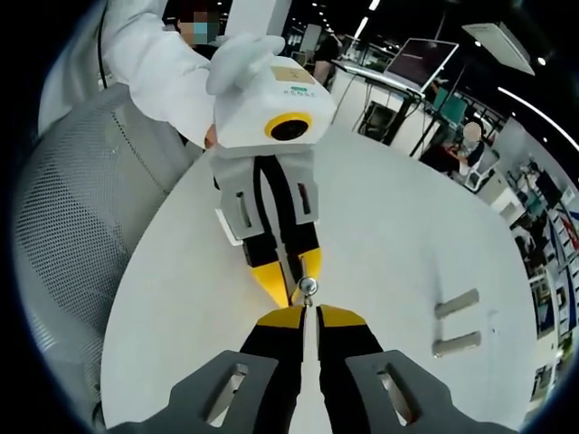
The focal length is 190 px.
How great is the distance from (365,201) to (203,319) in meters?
0.266

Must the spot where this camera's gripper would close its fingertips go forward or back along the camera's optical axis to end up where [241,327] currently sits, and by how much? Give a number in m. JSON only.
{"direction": "forward", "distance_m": 0.021}

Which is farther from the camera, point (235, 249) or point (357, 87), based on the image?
point (357, 87)

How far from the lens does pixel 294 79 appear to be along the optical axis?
0.271ft

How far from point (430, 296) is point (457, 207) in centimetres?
32.3

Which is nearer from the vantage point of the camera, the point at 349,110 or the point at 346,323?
the point at 346,323

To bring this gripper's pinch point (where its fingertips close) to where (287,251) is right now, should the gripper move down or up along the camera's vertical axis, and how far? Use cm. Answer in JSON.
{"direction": "up", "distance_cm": 3.8}

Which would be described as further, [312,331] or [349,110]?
[349,110]

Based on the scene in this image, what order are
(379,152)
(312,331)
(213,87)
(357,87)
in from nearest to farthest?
(213,87) < (312,331) < (379,152) < (357,87)

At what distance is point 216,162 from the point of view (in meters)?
0.125

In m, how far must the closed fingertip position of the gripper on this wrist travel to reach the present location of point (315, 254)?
0.046

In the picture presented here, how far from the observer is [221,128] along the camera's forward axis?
0.312 ft

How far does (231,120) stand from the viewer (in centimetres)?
8.9

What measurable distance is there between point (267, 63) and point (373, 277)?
225mm

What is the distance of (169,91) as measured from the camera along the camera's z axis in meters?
0.117

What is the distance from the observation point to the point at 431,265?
0.241 m

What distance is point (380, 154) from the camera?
1.358 ft

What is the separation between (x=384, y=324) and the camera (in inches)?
6.87

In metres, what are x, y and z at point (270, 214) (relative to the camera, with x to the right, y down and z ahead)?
(-0.035, -0.009, 0.230)

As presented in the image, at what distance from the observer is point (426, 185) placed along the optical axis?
388mm

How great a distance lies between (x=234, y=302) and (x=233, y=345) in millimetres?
41

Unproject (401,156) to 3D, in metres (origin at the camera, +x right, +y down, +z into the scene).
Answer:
(0.267, -0.174, 0.445)

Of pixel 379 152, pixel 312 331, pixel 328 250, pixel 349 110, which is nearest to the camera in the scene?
pixel 312 331

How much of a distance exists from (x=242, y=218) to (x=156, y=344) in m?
0.145

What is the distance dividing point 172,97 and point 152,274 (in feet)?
0.570

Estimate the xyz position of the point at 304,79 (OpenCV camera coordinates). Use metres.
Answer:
(0.002, -0.080, 0.086)

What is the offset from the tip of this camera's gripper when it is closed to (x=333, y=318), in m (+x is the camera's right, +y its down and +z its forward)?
(0.013, -0.011, -0.034)
